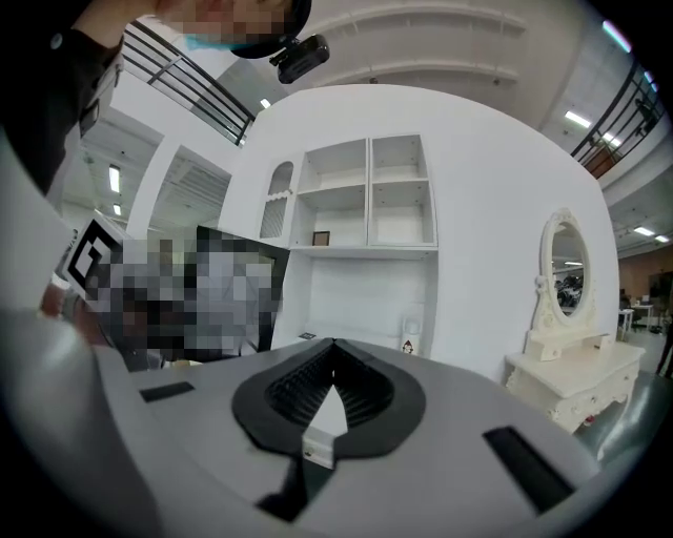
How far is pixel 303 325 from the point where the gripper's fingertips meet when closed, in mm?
915

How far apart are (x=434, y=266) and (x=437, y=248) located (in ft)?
0.301

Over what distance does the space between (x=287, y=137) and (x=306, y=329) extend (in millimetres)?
1807

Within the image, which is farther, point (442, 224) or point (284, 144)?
point (284, 144)

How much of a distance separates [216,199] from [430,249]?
3.063 meters

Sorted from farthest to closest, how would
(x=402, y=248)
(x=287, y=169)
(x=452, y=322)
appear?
(x=287, y=169)
(x=452, y=322)
(x=402, y=248)

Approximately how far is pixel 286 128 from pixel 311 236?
4.707ft

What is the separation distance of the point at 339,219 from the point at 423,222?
1.624 ft

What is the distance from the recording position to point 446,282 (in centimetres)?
71.8

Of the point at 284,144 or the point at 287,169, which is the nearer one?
the point at 287,169

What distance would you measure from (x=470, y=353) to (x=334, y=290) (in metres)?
0.846

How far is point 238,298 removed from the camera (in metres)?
0.150

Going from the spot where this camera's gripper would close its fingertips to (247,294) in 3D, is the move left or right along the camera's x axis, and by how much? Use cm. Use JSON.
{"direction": "left", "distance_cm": 9.0}

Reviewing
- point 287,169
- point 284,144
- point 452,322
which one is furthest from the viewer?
point 284,144

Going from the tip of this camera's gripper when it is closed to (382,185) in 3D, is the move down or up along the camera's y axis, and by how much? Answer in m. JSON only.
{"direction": "up", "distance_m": 0.425}

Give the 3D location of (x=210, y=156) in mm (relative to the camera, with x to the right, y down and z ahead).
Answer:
(-1481, -1284, 1348)

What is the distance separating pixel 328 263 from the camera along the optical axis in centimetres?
99.2

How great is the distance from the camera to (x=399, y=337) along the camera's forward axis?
76.7 cm

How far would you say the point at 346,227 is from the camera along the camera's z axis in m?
0.953

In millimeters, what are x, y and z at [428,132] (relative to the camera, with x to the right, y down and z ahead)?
(623, -904, 806)

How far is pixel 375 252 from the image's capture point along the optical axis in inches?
28.21

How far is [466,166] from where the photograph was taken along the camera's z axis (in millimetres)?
702

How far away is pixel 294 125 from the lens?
1.338 m

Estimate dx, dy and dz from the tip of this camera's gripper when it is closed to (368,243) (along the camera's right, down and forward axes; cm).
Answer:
(13.9, -14.5, 54.7)

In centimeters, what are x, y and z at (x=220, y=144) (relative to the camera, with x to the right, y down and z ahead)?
(-143.8, -149.1, 140.7)

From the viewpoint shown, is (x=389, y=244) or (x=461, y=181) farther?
(x=461, y=181)

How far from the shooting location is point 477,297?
645 mm
